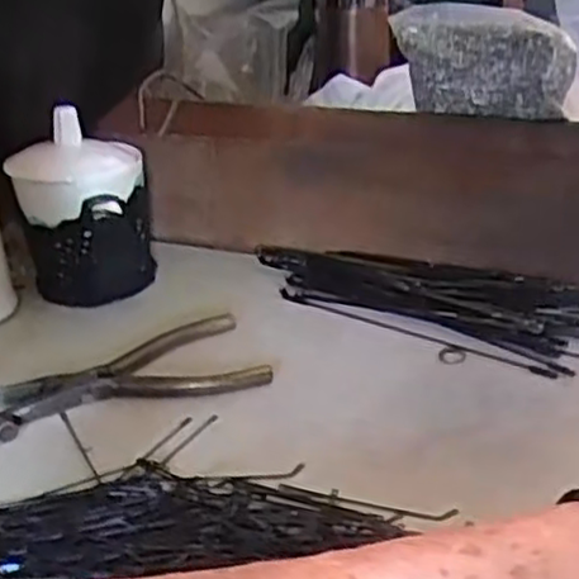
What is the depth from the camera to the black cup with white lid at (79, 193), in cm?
60.7
